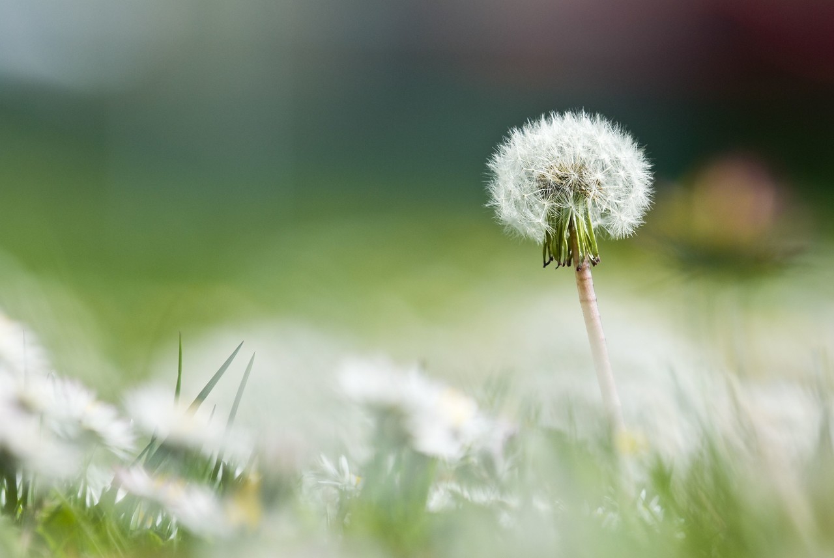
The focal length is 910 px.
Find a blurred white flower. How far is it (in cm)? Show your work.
Position in the image: (419, 408)
Edge pixels: (343, 366), (491, 446)
Size in the image = √((491 - 343)² + (446 - 366)²) = 168 px
Physical size ≈ 3.6 cm
Distance from the camera = focal length × physical size / size in the image = 910 × 3.6 / 168 = 19.5 cm
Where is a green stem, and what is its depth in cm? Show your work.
Position in the image: (597, 340)
Edge pixels: (572, 230), (619, 435)
Size in the image = √((619 - 572)² + (435 - 230)²) = 210 px
Physical size ≈ 4.6 cm
Distance from the camera = focal length × physical size / size in the image = 910 × 4.6 / 210 = 19.9 cm
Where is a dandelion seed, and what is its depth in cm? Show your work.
Position in the image: (572, 205)
Edge pixels: (554, 112), (617, 435)
Size in the image = √((617 - 554)² + (435 - 112)²) = 329 px
Physical size ≈ 8.7 cm
Distance from the camera = focal length × physical size / size in the image = 910 × 8.7 / 329 = 24.1 cm
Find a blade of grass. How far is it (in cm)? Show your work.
Position in the image: (234, 411)
Edge pixels: (212, 478), (253, 353)
Size in the image = √((253 - 212)² + (478 - 353)²) = 132 px
Physical size ≈ 3.1 cm
Distance from the camera = focal length × physical size / size in the image = 910 × 3.1 / 132 = 21.4 cm
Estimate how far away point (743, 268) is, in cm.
27.0
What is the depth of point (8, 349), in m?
0.239
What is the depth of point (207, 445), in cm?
21.1
